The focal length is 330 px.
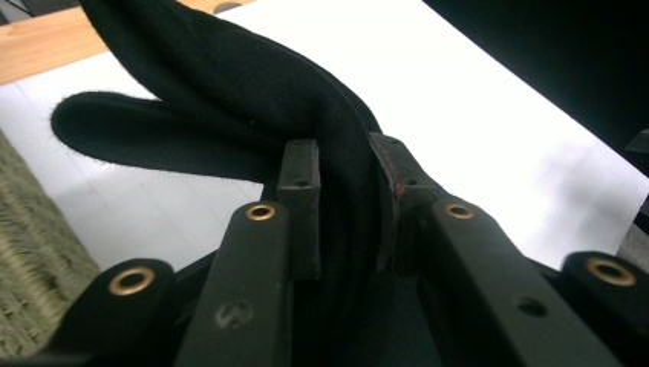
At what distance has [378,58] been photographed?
408 millimetres

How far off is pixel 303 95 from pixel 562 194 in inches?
14.90

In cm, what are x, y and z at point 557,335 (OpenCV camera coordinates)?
(3.2, 2.1, 4.5)

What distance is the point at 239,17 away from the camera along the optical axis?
0.389 meters

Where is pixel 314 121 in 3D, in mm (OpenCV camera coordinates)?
(-3, -21, 111)

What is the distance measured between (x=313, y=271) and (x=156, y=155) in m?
0.064

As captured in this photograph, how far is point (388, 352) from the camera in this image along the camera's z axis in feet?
0.329

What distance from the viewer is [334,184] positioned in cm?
10.5

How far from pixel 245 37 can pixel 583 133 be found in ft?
1.591

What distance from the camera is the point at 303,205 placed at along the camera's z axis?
0.082 metres

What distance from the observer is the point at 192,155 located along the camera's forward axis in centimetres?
11.0

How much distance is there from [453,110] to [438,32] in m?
0.143

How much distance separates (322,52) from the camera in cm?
39.1

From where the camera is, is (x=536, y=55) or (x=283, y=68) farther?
(x=536, y=55)

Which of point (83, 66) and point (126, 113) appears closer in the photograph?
point (126, 113)

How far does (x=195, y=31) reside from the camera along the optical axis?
3.97 inches

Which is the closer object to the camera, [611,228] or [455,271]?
[455,271]

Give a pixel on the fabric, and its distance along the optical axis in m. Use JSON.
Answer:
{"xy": [230, 84], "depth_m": 0.102}
